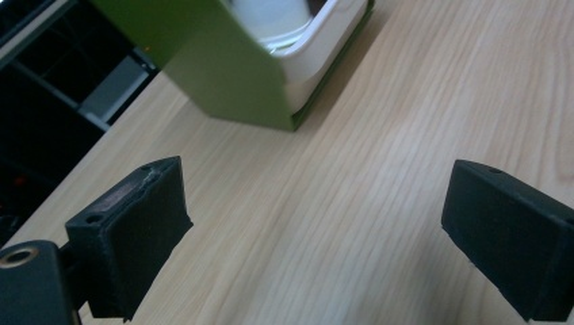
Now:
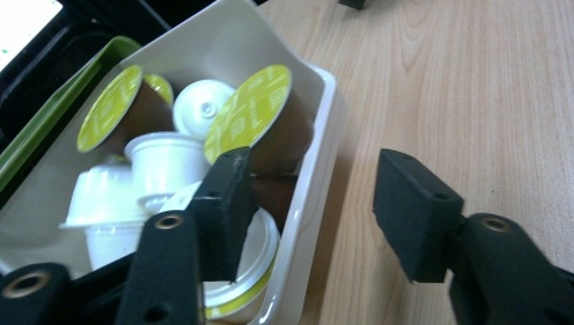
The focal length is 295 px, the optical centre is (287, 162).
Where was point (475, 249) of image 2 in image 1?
on the gripper
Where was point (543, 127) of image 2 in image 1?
out of view
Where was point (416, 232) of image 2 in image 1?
on the gripper
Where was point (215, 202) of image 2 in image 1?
on the gripper
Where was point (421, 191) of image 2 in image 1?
on the gripper
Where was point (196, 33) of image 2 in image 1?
out of view
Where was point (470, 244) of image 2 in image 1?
on the gripper
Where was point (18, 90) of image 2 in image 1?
out of view
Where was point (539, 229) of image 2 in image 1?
out of view
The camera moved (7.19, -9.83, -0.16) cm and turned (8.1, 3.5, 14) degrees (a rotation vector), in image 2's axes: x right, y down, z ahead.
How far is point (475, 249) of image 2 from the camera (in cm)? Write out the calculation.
Match in image 1: it moves with the camera, so can't triangulate
Depth by eye ≈ 6.3 cm
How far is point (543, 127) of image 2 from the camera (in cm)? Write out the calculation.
Match in image 1: out of view, so can't triangulate
Depth by eye ≈ 13.5 cm
